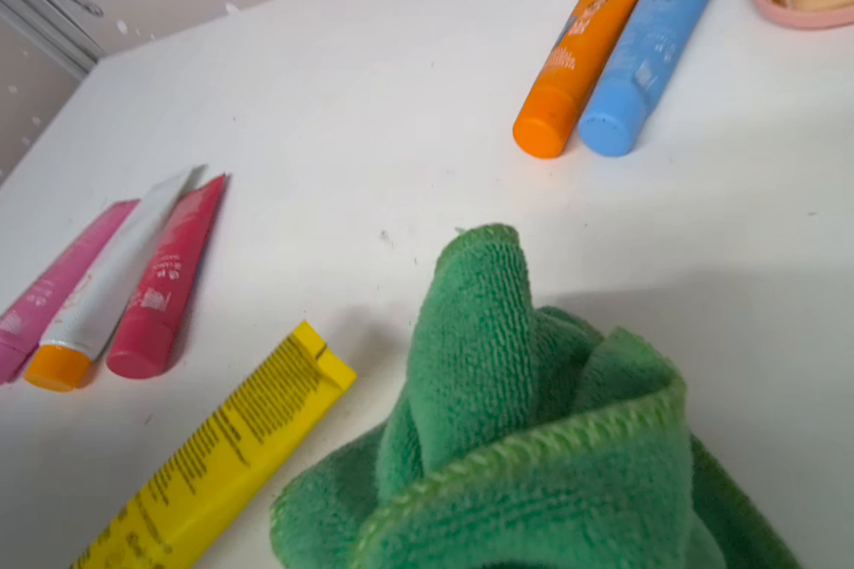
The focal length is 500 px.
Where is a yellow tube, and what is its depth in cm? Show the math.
Position in the image: (184, 508)
Edges: (137, 493), (203, 551)
Span in pixels = sqrt((203 - 137)^2 + (551 - 493)^2) = 88 px
True span: about 3.2 cm
Depth = focal length * true span / span in pixels = 500 * 3.2 / 88 = 18.2 cm
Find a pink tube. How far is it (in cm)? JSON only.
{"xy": [139, 354], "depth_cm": 25.7}
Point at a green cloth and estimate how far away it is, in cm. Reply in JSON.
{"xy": [608, 530], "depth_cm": 6.1}
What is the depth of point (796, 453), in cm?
15.1
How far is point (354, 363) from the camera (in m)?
0.226
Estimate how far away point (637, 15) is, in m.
0.243
